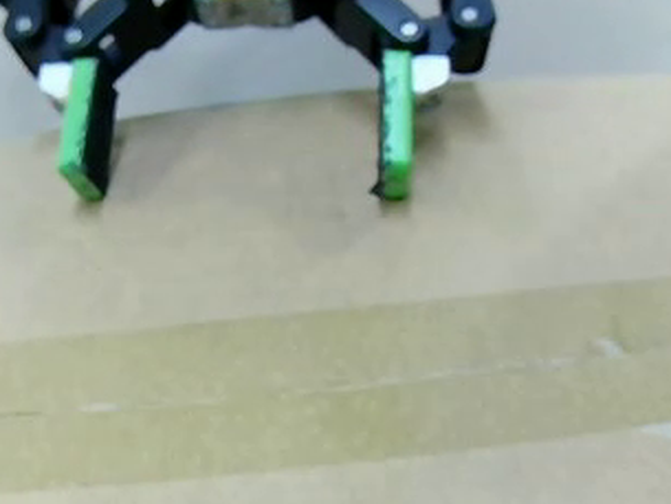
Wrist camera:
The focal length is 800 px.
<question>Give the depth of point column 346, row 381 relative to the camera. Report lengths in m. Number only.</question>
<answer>0.173</answer>
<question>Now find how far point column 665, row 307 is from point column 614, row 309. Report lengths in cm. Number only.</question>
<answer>1.4</answer>
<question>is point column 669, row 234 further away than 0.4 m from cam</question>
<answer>Nope.</answer>
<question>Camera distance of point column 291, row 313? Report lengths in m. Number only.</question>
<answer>0.188</answer>
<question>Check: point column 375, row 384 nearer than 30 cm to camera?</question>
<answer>Yep.</answer>
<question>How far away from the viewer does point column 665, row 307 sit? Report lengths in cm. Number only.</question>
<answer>18.5</answer>
